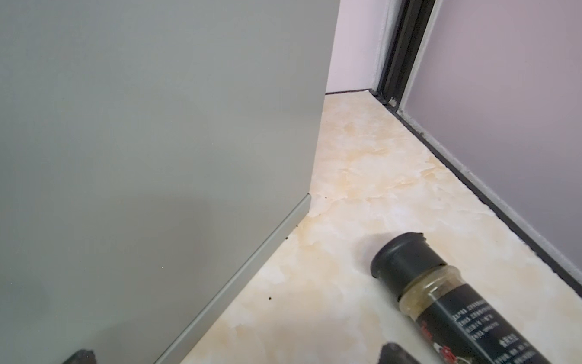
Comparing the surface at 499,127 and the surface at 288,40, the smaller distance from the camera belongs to the surface at 288,40.
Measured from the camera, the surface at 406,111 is five hundred eight millimetres away.
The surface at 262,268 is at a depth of two hundred twenty millimetres.
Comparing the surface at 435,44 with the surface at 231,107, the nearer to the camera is the surface at 231,107.
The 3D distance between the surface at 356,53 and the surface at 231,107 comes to four hundred eight millimetres.
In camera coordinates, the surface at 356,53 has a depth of four hundred eighty-one millimetres.
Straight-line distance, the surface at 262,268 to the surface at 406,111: three hundred eighty-eight millimetres.
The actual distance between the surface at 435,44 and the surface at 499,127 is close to one hundred forty-three millimetres.
